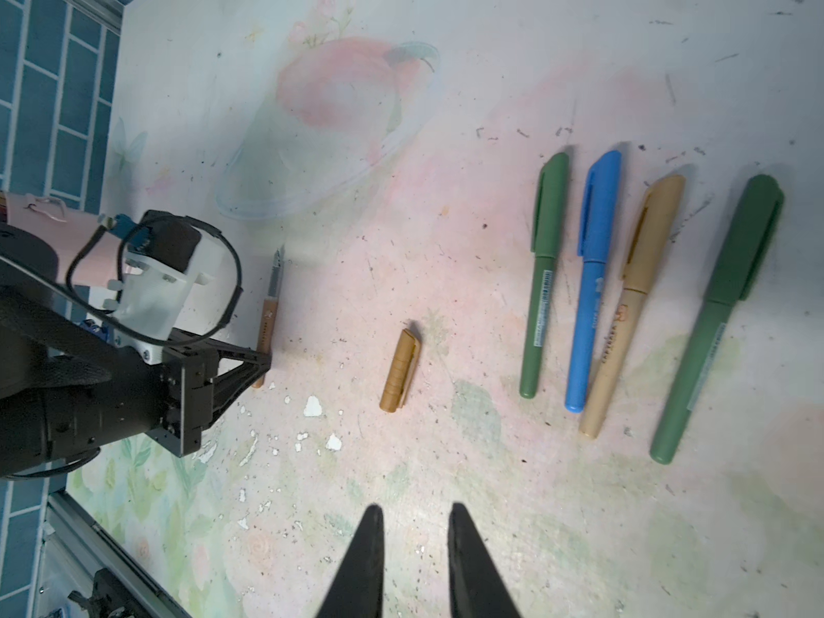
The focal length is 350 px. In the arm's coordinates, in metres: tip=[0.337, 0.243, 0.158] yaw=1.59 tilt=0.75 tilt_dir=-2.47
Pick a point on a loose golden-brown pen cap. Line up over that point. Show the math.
Loose golden-brown pen cap: pixel (399, 372)
Going straight down, the gripper lands at: (522, 430)
Offset right in the picture ~ -0.083 m
Offset up in the picture ~ 0.033 m
Picture right, in the arm's axes = (cos(yaw), sin(yaw)) = (cos(1.59), sin(1.59)) = (-0.019, 1.000)
Picture up, in the arm's axes = (-sin(yaw), cos(yaw)) = (-1.000, -0.019)
Move = offset right * picture right + offset up * picture up = -0.083 * (-0.019, 1.000) + 0.033 * (-1.000, -0.019) = (-0.031, -0.084) m
Target = tip + move = (0.337, 0.243) + (-0.031, -0.084) = (0.306, 0.159) m
Length of the move = sqrt((-0.031)**2 + (-0.084)**2) = 0.090 m
Lined up before the move (within 0.02 m)? 0.090 >= 0.02, so no
